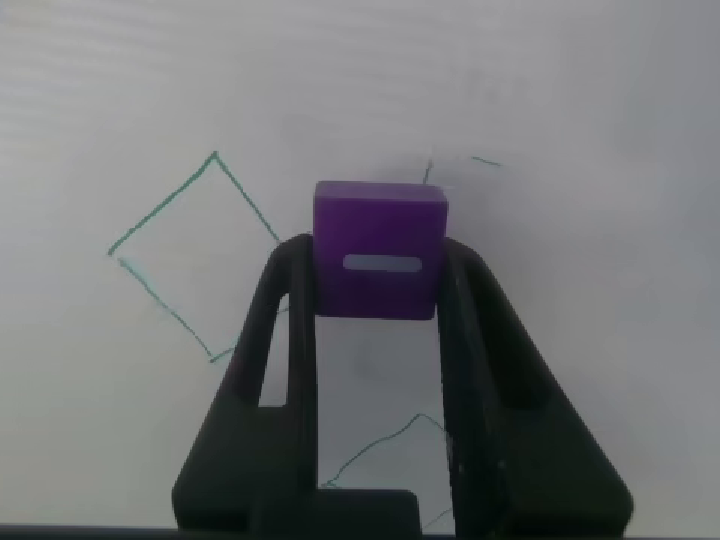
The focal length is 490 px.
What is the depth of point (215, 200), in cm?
14.1
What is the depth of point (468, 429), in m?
0.083
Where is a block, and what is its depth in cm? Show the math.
Pixel: (377, 219)
Edge pixels: (314, 248), (442, 253)
Apparent size = √((442 - 314)² + (253 - 248)²) = 128 px
Actual size ≈ 2.9 cm
Depth = focal length × actual size / apparent size = 490 × 2.9 / 128 = 11.1 cm
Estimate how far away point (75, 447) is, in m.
0.176
